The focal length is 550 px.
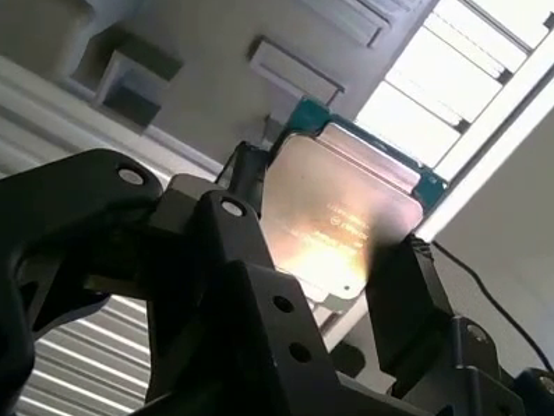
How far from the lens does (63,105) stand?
36.9 cm

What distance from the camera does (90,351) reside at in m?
0.477

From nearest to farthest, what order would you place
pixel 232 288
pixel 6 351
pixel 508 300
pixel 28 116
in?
pixel 6 351 → pixel 232 288 → pixel 28 116 → pixel 508 300

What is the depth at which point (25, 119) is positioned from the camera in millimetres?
374

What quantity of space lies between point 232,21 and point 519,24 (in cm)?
17.1

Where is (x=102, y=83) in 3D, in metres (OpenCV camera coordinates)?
(-0.095, -0.068, 0.313)

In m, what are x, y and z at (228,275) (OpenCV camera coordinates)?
(-0.008, 0.011, 0.090)

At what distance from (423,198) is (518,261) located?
136.1 centimetres

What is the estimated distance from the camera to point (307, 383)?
0.236 ft

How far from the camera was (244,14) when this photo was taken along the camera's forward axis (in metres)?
0.327

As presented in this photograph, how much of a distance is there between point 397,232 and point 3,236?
96mm

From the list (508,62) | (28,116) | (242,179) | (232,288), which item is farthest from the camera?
(28,116)

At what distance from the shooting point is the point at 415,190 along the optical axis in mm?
140

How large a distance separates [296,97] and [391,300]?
0.228 m

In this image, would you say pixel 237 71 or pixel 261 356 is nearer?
pixel 261 356

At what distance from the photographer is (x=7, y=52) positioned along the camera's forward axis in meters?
0.205

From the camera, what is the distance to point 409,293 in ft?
0.443

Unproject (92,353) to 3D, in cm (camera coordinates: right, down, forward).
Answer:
(-15.8, 12.6, 47.7)

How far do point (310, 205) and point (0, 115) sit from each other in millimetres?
305

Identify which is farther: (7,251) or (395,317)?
(395,317)

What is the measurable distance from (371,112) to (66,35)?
0.207 metres

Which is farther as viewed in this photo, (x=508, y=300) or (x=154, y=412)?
(x=508, y=300)

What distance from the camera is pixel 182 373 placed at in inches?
3.54
